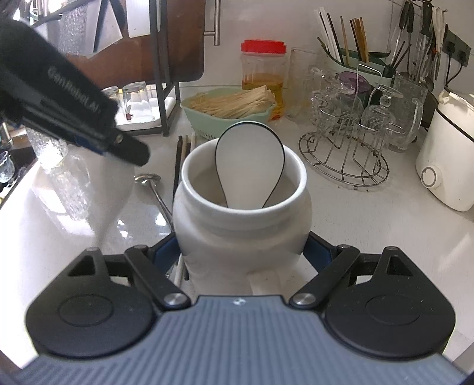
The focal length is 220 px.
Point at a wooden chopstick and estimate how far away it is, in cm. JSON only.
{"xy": [346, 46], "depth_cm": 36.6}
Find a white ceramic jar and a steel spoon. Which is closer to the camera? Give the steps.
White ceramic jar: pixel (234, 251), depth ≈ 8.7 cm
Steel spoon: pixel (147, 179), depth ≈ 28.9 cm
Comparison: 8.7 < 28.9
Closer to the camera: white ceramic jar
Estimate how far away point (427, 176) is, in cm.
27.3
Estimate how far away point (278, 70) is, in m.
0.389
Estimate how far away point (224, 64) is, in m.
0.453
